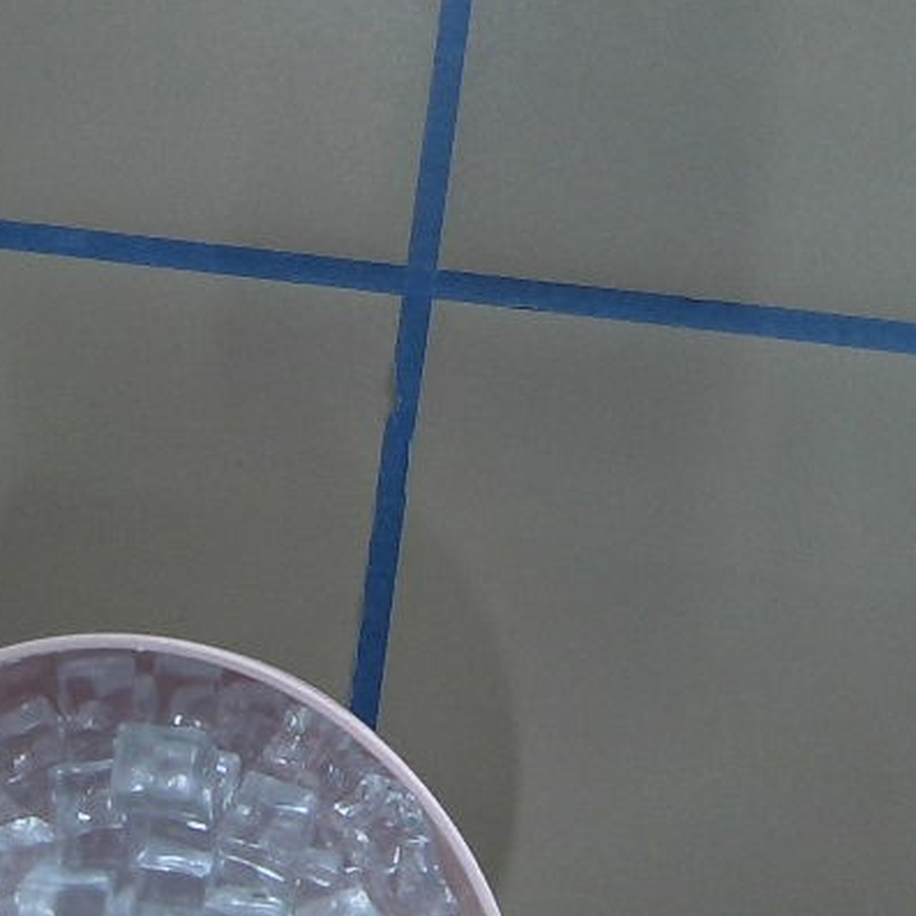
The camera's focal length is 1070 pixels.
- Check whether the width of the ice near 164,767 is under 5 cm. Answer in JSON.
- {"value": true}
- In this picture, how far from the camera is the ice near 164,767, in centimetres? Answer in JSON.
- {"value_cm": 28.4}
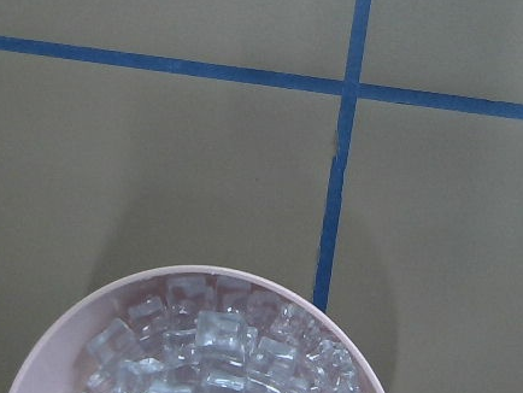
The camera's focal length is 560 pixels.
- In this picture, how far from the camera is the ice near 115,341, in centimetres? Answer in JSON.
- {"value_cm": 32.3}
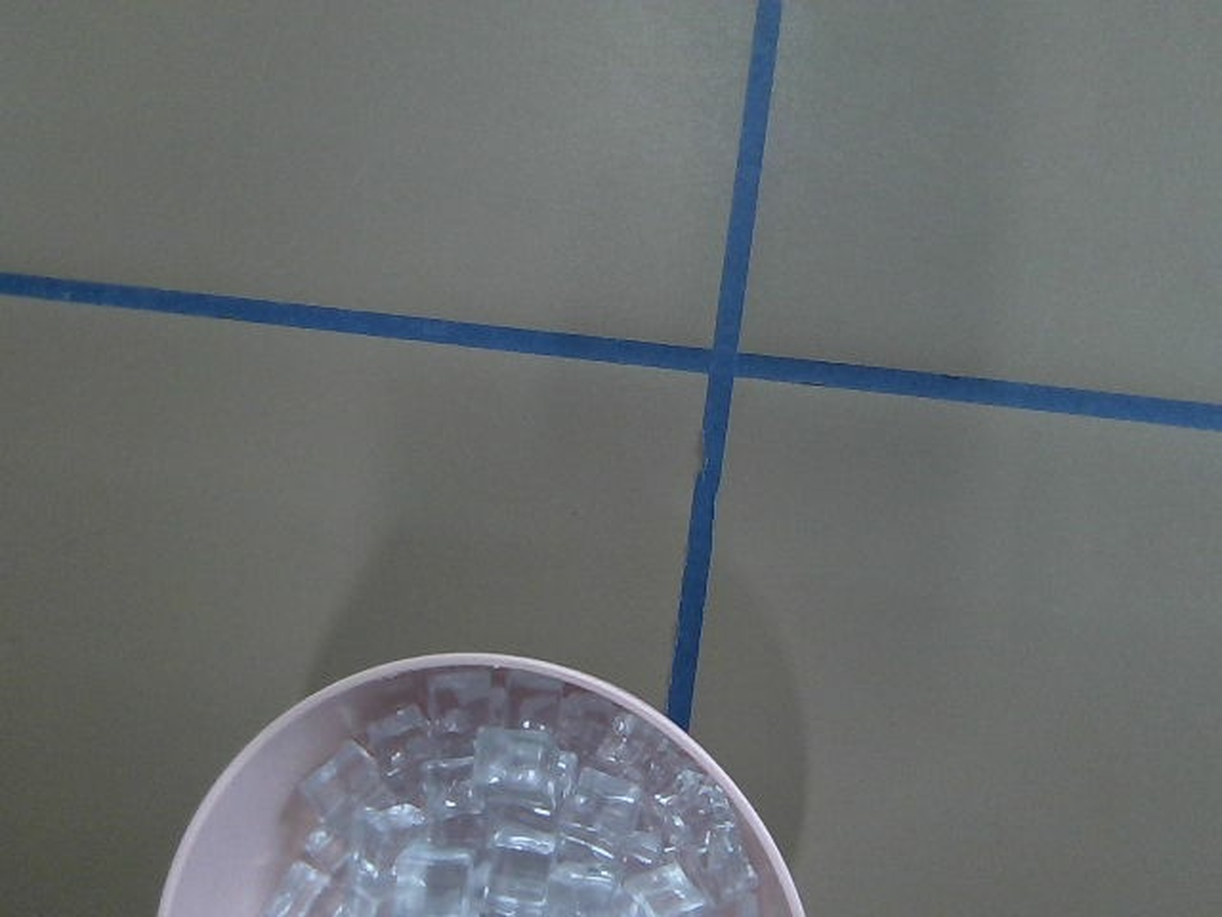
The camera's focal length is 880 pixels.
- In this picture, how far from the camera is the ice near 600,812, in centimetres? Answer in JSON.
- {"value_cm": 30.0}
